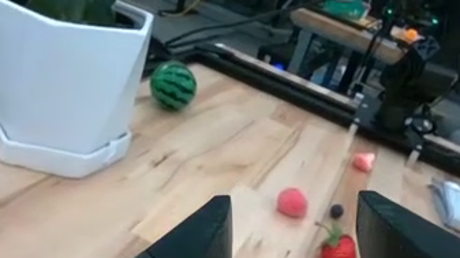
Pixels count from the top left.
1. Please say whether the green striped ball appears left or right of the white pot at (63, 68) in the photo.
right
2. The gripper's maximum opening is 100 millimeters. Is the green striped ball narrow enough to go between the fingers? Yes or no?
yes
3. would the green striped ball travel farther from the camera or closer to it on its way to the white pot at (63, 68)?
closer
